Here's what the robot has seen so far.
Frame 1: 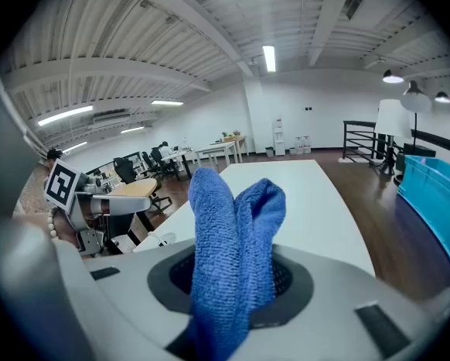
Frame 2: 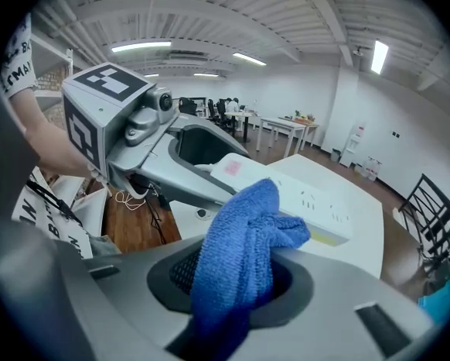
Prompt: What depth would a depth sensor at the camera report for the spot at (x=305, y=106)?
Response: Maybe 9.1 feet.

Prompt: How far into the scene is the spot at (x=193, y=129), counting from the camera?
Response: The depth is 0.4 feet.

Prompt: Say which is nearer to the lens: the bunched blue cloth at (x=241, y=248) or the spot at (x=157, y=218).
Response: The bunched blue cloth at (x=241, y=248).

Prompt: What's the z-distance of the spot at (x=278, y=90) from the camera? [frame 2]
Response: Close to 10.5 feet.

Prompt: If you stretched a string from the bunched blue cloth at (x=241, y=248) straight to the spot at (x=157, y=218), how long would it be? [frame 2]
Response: Just about 4.7 feet.

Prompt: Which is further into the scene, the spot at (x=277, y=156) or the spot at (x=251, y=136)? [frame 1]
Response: The more distant is the spot at (x=251, y=136).

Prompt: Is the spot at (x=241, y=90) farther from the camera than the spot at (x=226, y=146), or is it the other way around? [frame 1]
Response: The spot at (x=241, y=90) is further.

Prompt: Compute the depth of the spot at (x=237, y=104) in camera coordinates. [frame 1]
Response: 11.7 feet or so.

